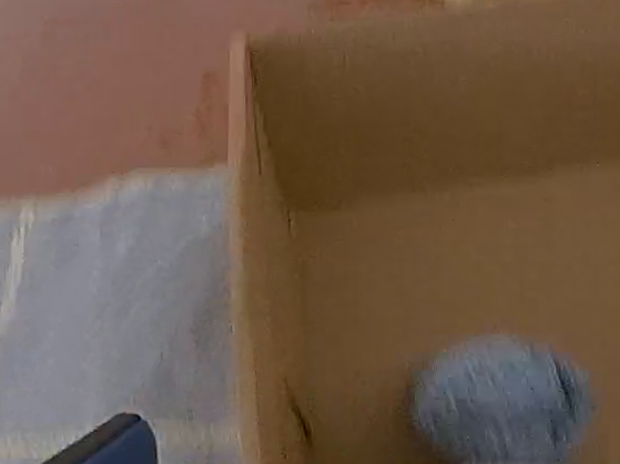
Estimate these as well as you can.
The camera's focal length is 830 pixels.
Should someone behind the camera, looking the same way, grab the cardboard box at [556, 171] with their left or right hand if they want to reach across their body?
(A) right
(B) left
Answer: (B) left
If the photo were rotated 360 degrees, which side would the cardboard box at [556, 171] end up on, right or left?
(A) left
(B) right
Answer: (B) right
